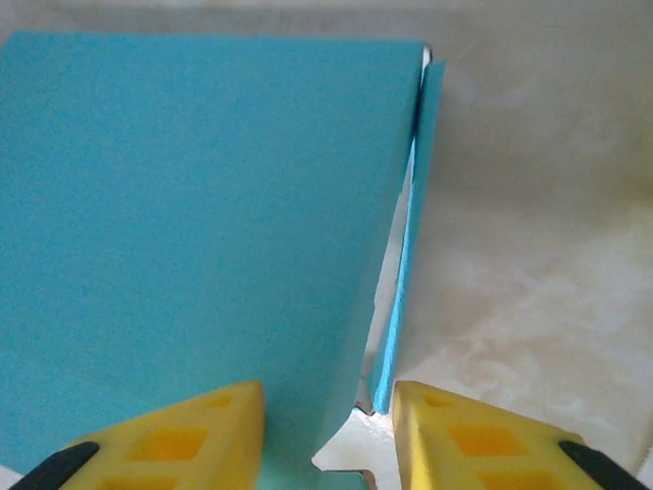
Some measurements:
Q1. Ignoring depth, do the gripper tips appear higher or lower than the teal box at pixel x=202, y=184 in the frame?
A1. Lower

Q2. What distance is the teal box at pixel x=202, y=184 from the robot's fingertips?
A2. Roughly 8.4cm

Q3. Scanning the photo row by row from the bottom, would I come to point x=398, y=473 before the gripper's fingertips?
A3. Yes

